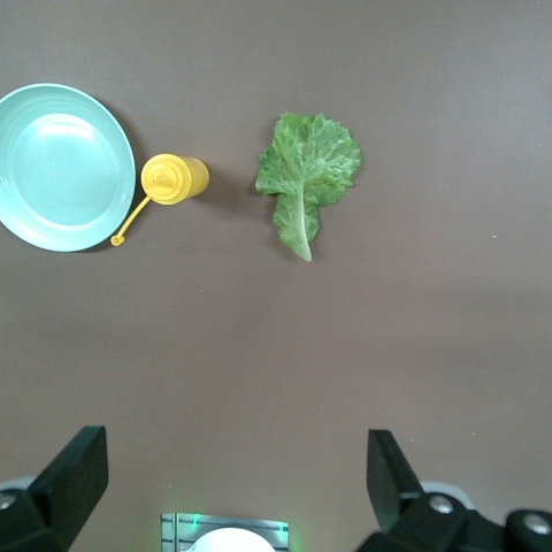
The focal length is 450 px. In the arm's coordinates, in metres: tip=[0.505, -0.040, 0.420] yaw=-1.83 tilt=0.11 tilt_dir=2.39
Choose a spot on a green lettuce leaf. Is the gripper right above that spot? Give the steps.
Green lettuce leaf: pixel (309, 161)
Where the gripper would land: (276, 253)
Gap right in the image ≈ 0.041 m
Gap up in the image ≈ 0.114 m
Image right, in the arm's axes = (cos(yaw), sin(yaw)) = (cos(-1.83), sin(-1.83)) = (-0.256, -0.967)
Image up, in the arm's axes = (-sin(yaw), cos(yaw)) = (0.967, -0.256)
Move = gap right × image right + gap up × image up = 0.041 × (-0.256, -0.967) + 0.114 × (0.967, -0.256) = (0.100, -0.069) m
Goal = tip + move = (0.505, -0.040) + (0.100, -0.069) = (0.605, -0.109) m
Length of the move = √(0.100² + (-0.069)²) = 0.121 m
Lined up (within 0.02 m)? 0.121 ≥ 0.02, so no
